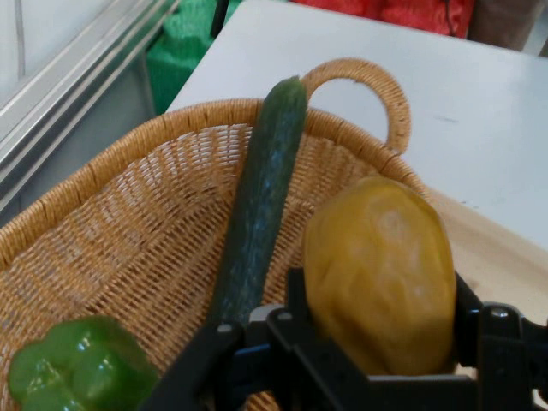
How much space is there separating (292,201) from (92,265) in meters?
0.174

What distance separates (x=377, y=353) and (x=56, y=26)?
0.628 metres

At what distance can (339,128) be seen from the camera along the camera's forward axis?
16.79 inches

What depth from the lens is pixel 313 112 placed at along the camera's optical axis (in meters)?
0.429

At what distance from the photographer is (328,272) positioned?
0.160 meters

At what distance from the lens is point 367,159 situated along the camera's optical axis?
1.392 feet

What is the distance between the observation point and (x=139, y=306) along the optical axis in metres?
0.388

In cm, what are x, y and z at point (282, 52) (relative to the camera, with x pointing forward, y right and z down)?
(64.6, 1.1, -19.0)

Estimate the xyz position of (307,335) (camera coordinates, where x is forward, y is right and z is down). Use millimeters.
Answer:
(129, 8, 32)

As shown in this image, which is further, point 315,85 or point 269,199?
point 315,85

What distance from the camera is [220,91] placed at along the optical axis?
23.39 inches

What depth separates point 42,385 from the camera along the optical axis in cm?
26.8

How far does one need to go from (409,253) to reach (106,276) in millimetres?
297

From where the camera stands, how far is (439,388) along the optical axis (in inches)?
4.28

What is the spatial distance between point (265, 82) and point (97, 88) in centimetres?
21.3

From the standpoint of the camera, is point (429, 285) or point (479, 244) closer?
point (429, 285)

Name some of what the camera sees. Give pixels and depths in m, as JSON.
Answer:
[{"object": "basket", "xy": [128, 222], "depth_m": 0.417}, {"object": "pepper", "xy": [77, 369], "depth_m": 0.272}, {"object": "potato", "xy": [382, 271], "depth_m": 0.153}, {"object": "cucumber", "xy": [261, 197], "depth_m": 0.375}]

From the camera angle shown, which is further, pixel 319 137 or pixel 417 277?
pixel 319 137
